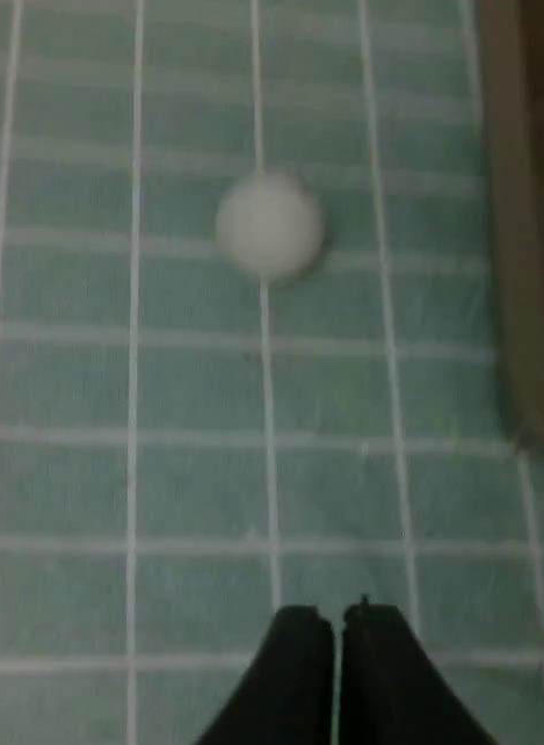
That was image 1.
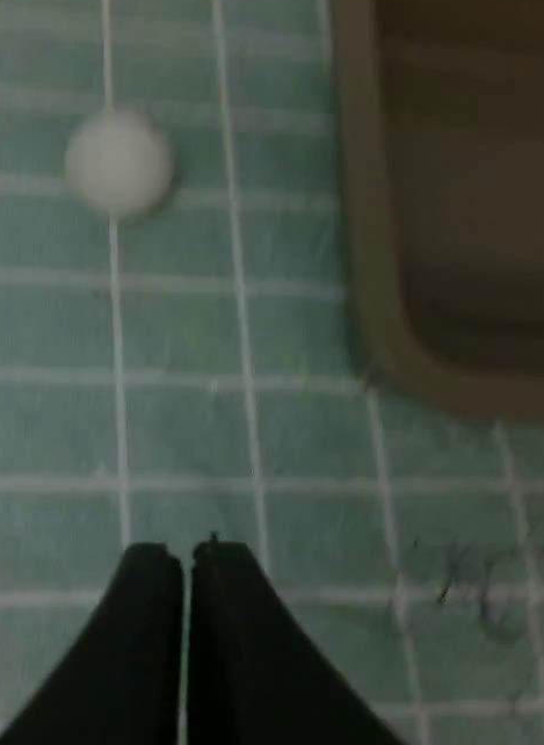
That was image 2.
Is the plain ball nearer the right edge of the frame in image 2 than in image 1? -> No
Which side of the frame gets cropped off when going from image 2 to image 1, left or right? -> Right
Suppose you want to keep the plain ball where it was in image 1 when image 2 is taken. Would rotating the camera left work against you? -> No
